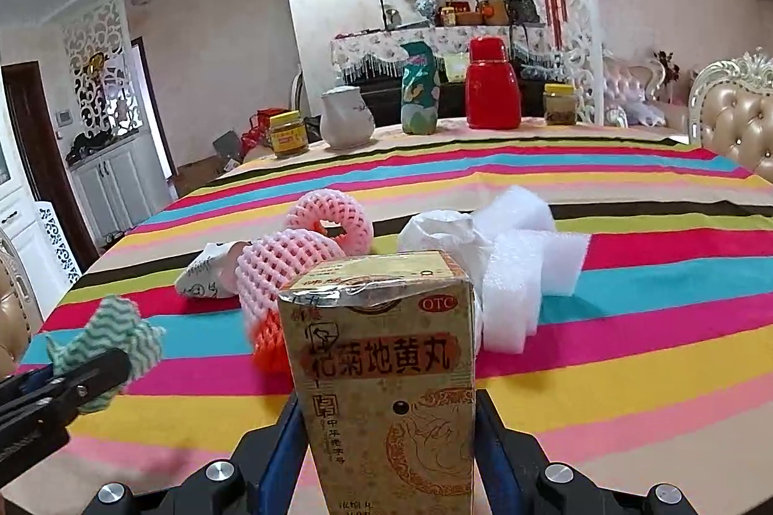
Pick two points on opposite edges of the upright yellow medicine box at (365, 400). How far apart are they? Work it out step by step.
Physical size: about 5.0 cm
Opposite edges: (301, 406), (475, 390)
Apparent size = sqrt((475 - 301)^2 + (406 - 390)^2) = 175 px
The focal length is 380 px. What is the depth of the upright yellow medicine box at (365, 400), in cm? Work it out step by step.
Depth = focal length * physical size / apparent size = 380 * 5.0 / 175 = 10.9 cm
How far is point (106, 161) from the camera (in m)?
2.49
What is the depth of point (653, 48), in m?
2.32
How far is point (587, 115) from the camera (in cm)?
207.3
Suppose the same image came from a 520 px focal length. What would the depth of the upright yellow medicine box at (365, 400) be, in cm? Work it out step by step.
Depth = focal length * physical size / apparent size = 520 * 5.0 / 175 = 14.9 cm
